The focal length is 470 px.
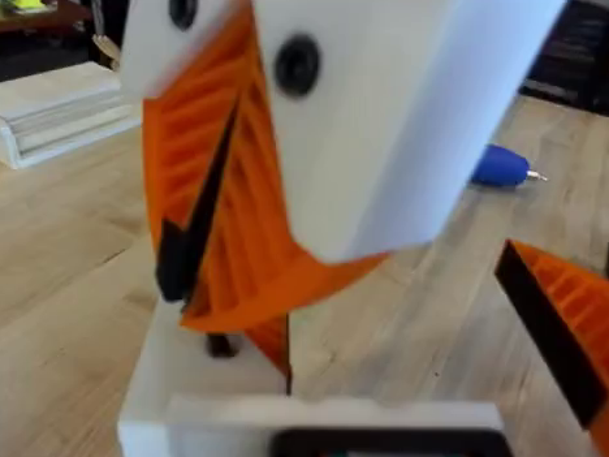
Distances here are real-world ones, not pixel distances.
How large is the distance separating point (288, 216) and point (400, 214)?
23 millimetres

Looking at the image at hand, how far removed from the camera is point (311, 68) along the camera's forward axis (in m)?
0.084

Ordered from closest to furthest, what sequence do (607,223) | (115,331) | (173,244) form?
(173,244)
(115,331)
(607,223)

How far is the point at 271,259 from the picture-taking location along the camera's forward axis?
110mm

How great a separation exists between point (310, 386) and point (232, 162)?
0.814 feet

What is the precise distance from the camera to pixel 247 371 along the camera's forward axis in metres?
0.131

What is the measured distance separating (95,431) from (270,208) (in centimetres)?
24.9

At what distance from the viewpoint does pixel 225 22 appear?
0.363 ft

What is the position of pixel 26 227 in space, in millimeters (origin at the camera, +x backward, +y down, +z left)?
(-428, -1, 258)

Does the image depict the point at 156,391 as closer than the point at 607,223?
Yes

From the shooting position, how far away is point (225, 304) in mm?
126

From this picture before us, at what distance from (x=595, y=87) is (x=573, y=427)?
1.573 meters

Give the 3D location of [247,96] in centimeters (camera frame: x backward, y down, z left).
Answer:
(-10.8, -3.0, 1.3)

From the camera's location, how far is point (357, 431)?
83 mm

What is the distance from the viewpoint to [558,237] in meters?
0.506

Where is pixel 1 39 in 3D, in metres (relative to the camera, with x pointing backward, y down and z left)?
(-2.747, -1.123, 1.802)

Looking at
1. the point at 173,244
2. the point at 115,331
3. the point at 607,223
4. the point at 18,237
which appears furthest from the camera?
the point at 607,223

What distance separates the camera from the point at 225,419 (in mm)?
95

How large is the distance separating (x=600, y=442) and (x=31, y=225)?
45.4 cm

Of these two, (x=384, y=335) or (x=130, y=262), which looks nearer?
(x=384, y=335)

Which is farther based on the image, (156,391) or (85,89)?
(85,89)

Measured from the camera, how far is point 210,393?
0.113m
